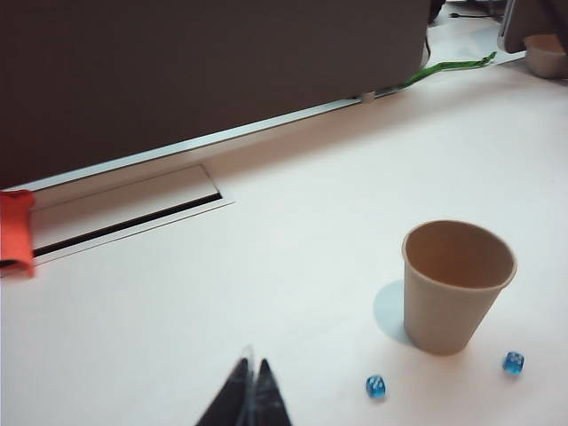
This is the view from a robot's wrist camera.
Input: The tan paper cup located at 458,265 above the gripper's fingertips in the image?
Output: yes
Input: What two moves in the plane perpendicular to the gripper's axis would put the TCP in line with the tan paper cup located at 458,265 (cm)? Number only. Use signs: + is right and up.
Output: (+14.0, -11.3)
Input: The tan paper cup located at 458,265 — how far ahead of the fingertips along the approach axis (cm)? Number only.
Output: 19.8
